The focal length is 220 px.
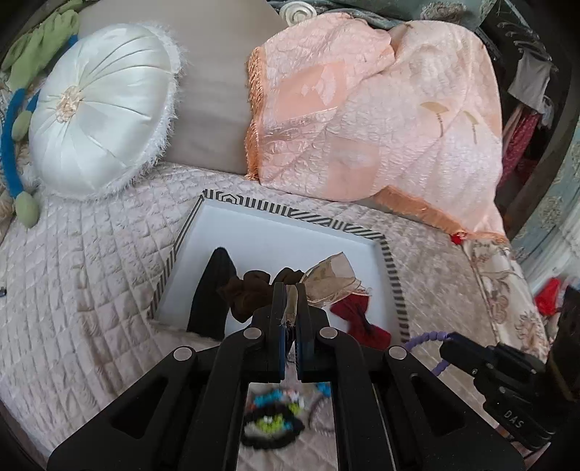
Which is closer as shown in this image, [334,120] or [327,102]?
[327,102]

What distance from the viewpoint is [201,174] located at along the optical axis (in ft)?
1.481

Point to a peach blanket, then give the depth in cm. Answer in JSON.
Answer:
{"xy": [381, 108], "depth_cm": 37.5}

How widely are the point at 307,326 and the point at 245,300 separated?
0.065 m

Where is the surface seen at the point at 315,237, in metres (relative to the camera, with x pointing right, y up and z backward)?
(0.049, -0.001, -0.383)

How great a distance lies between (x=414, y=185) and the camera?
0.443m

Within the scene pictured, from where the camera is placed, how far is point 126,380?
159 millimetres

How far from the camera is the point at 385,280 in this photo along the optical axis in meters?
0.348

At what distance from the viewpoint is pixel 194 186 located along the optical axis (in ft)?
1.333

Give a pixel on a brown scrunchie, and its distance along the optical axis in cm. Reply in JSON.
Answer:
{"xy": [250, 294], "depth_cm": 14.0}

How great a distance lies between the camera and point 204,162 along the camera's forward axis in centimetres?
47.1

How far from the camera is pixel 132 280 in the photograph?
0.243 metres

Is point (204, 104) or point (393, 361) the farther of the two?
point (204, 104)

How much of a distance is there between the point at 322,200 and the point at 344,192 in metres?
0.053

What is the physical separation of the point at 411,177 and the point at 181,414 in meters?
0.530

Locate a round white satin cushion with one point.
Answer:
(98,112)

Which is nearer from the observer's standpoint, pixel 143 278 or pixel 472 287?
pixel 143 278

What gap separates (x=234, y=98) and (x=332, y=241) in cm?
33.9

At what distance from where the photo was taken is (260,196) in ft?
1.414

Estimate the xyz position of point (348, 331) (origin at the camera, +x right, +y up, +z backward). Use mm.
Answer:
(83, -128, -278)
